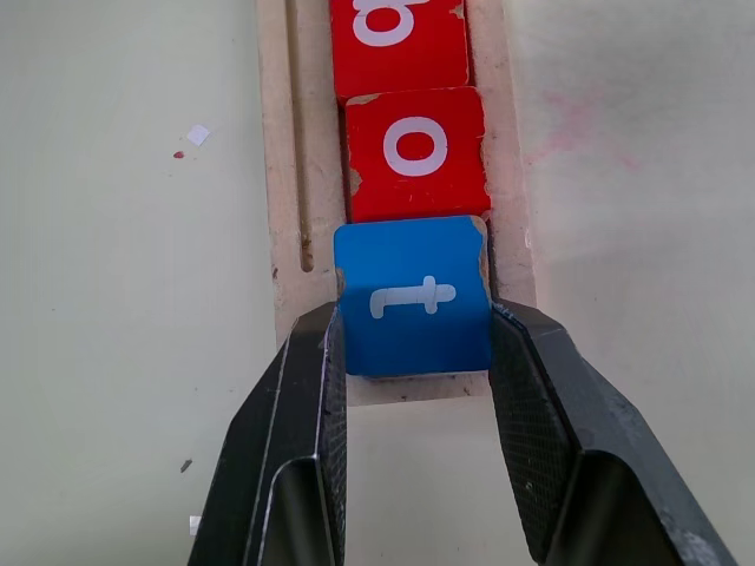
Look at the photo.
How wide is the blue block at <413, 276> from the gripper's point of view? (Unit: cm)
Approximately 2.9 cm.

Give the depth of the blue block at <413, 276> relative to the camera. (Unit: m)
Roughly 0.090 m.

